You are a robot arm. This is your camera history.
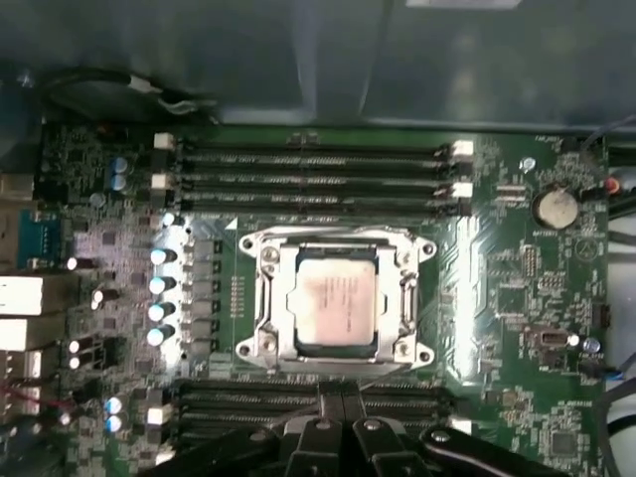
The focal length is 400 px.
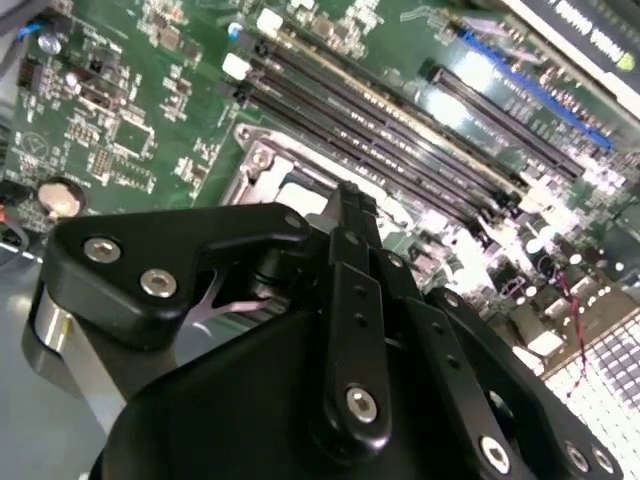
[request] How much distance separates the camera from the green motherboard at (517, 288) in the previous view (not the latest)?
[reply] 21cm
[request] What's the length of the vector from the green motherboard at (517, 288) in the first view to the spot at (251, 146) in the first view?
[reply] 16cm
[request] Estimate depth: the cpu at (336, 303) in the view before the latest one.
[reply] 20cm
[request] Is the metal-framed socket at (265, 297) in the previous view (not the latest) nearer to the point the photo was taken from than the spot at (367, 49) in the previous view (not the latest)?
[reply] no
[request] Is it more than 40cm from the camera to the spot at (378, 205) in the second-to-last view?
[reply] no
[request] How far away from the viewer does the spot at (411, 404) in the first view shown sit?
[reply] 20cm
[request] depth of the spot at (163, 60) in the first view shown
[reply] 15cm
